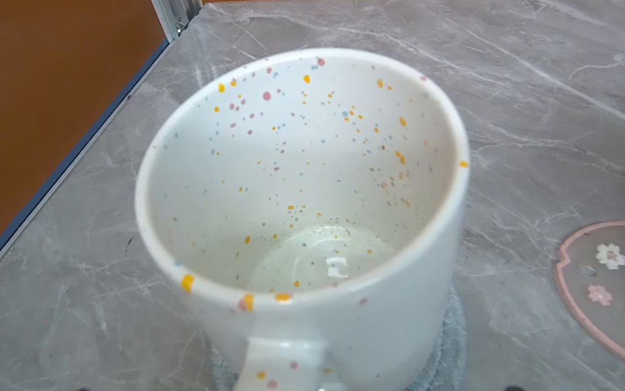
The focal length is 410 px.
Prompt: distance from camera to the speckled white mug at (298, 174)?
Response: 17.6 centimetres.

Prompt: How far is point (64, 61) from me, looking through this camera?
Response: 32.8 centimetres.

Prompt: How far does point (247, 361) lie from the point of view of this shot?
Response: 9.1 centimetres.

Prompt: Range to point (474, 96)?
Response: 27.0 centimetres.

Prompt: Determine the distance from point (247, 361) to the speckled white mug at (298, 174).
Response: 9.6 centimetres.

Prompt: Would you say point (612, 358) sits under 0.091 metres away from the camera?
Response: No.

